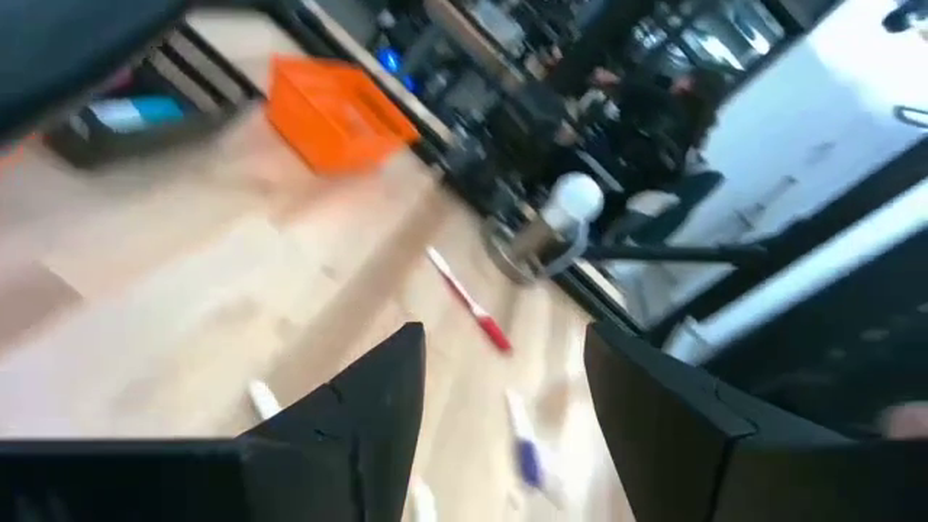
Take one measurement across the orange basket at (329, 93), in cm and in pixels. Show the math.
True span ≈ 13.9 cm
Edges: (279, 56), (377, 163)
Span in the image = √((377 - 279)² + (163 - 56)²) = 145 px
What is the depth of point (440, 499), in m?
0.316
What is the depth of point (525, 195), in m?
0.676
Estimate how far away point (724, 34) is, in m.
3.845
